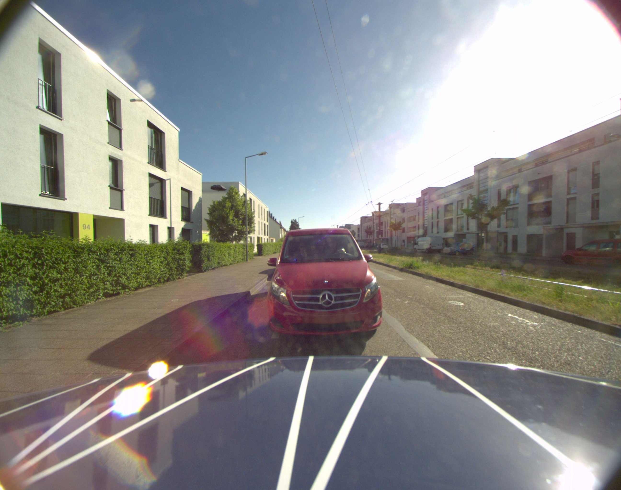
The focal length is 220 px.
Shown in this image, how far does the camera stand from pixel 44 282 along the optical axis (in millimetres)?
4171

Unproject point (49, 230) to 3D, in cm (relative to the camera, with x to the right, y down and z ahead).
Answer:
(-998, -65, 829)

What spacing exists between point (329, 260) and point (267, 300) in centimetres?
210

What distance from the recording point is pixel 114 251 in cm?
569

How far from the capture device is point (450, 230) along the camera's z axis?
130 ft

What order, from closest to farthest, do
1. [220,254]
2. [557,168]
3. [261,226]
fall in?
[220,254], [557,168], [261,226]

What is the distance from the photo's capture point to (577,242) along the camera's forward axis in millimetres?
20733

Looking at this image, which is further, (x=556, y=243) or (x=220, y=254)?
(x=556, y=243)

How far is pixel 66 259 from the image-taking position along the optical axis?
4.55 metres

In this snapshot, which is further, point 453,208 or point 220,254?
point 453,208

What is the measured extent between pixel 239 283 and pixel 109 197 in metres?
7.11

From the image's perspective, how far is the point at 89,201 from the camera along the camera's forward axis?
8672mm

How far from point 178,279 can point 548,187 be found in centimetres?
3659

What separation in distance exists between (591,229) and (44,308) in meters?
35.5

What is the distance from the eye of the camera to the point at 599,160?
756 inches

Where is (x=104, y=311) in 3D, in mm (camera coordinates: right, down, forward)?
(-4786, 1492, 5044)

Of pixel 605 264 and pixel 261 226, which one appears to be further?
pixel 261 226

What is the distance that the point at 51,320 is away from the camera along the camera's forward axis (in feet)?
15.0

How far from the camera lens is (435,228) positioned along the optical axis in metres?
44.0

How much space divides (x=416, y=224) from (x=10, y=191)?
60560mm

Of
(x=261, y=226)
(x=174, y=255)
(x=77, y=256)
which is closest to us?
(x=77, y=256)

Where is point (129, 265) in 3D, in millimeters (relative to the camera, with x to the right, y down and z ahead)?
(-5164, 526, 6199)

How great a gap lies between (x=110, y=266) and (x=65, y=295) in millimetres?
1176
